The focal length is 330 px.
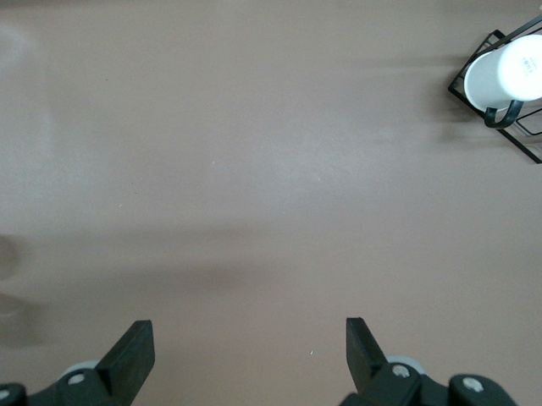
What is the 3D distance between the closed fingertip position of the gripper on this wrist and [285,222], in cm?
43.1

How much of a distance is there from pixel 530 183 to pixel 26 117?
91.6 centimetres

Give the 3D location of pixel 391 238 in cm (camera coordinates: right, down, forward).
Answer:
(21.6, 6.3, 59.7)

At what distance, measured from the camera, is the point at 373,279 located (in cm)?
60.0

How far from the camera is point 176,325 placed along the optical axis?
601mm

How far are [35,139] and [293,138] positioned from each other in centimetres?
46.1

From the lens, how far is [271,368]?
0.61 meters

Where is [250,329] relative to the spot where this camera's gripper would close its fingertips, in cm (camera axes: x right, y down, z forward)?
(-3.1, 17.1, 43.9)

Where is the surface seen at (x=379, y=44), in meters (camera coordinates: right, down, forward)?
(0.189, -0.284, 0.576)

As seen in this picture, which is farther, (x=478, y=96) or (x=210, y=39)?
(x=210, y=39)

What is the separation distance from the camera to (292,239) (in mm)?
595

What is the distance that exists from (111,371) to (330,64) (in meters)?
0.58

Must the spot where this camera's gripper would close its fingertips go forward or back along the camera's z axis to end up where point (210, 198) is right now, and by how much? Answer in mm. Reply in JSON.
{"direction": "forward", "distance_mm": 425}

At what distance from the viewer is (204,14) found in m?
0.57

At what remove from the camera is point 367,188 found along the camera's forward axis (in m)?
0.59

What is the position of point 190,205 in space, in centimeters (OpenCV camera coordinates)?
(-14.8, 0.1, 59.0)

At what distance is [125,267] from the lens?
23.40 inches

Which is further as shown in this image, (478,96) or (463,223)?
(463,223)

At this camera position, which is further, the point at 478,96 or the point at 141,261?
the point at 141,261

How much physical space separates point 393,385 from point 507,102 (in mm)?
510

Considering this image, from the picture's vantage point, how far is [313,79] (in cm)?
57.9

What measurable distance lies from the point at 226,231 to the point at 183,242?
0.266 ft

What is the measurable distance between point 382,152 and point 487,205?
218 mm

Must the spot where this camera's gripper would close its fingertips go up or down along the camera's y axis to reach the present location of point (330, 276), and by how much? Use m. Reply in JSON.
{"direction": "down", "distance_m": 0.072}

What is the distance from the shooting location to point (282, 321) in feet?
1.98
